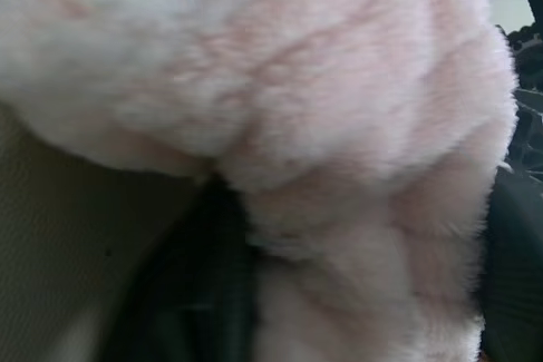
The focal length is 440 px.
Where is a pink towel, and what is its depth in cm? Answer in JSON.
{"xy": [298, 42], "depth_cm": 6.0}
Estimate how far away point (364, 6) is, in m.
0.064
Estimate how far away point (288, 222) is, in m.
0.070
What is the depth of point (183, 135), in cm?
6.1
